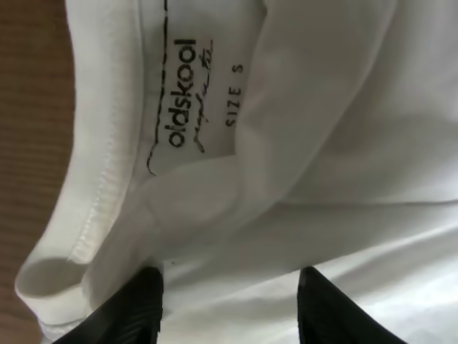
Would you say the ribbed collar at pixel (98, 143) is left or right of the gripper?
left
distance left right from fingers to the neck label at pixel (188, 96), in cm? Leave out the unit. Use signs: + is right.
-1.0
Depth of the ribbed collar at pixel (98, 143) from the viewer, in cm? Leave out the unit.
10.2
would 4 centimetres of forward travel leave the gripper short of the neck label at pixel (188, 96)
No.
